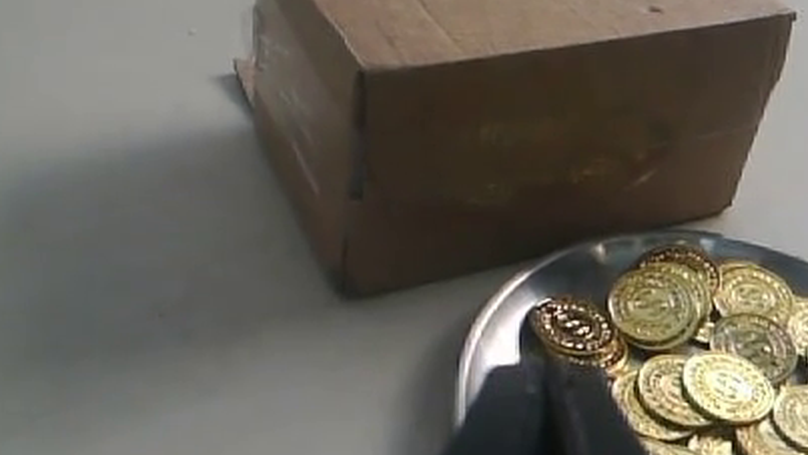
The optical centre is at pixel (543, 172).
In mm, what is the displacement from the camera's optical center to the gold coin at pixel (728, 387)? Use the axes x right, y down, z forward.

(69, 81, 371)

